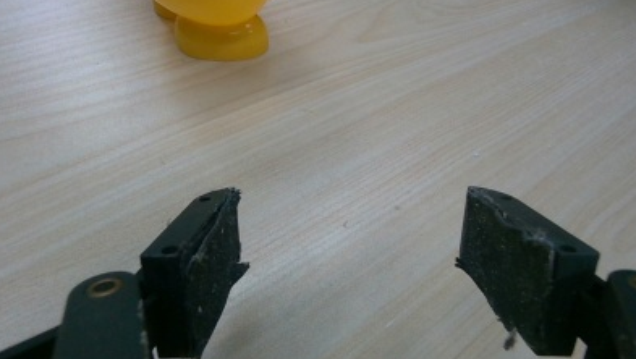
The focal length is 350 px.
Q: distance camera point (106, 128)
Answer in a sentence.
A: The distance from the camera to point (106, 128) is 16.9 cm.
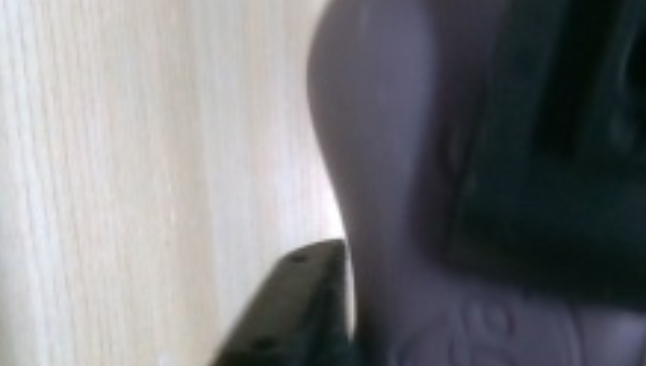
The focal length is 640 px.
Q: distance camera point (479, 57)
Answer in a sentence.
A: The distance from the camera to point (479, 57) is 7.0 cm.
